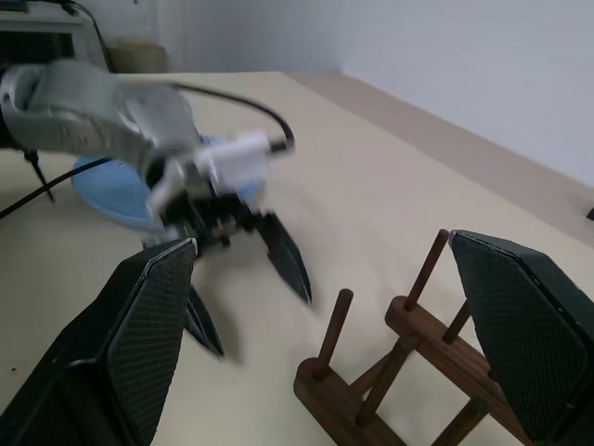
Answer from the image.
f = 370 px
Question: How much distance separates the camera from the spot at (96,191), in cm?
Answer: 36.1 centimeters or so.

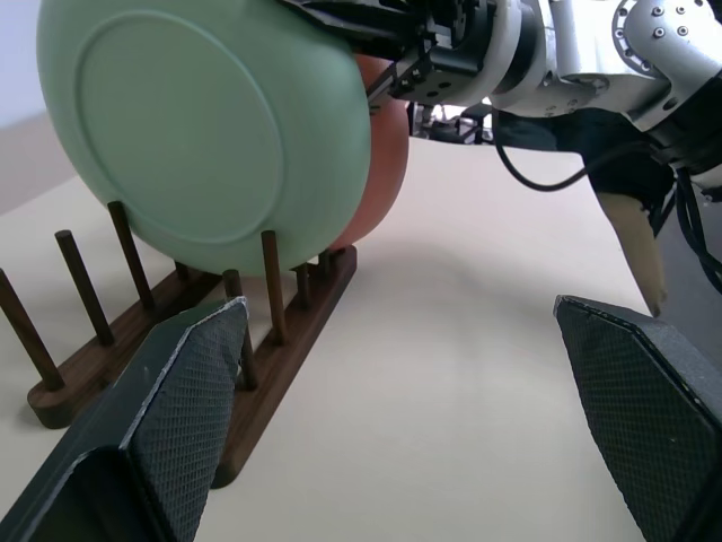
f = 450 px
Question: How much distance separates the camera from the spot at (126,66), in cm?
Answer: 21.5 centimeters or so.

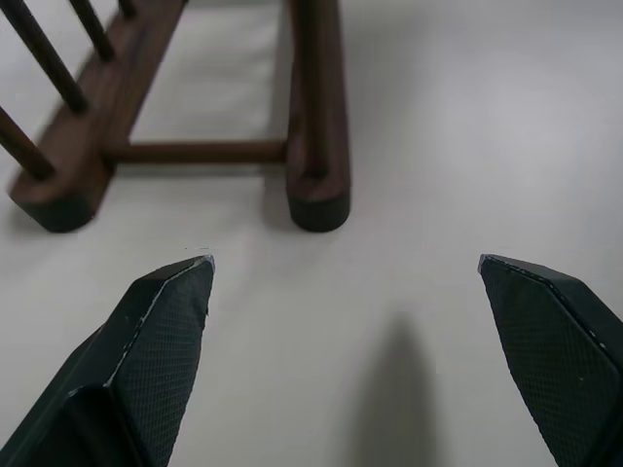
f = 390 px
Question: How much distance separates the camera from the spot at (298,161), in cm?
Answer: 14.8 centimeters or so.

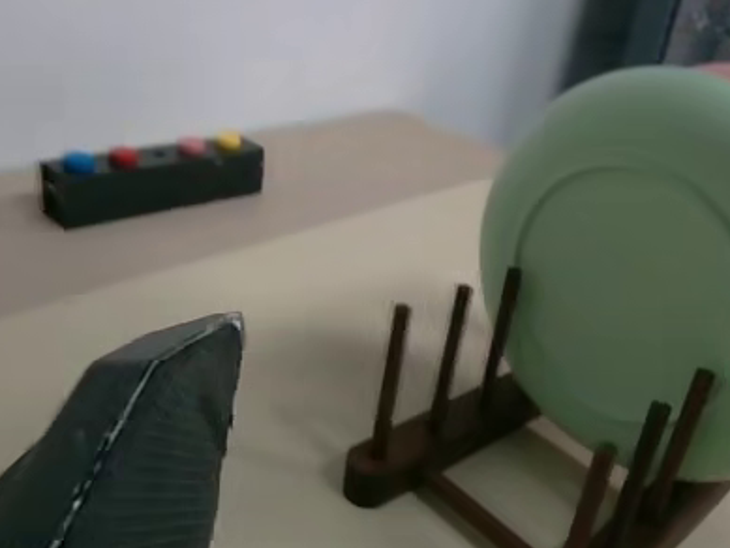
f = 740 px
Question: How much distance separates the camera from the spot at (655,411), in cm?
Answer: 27.8 centimeters or so.

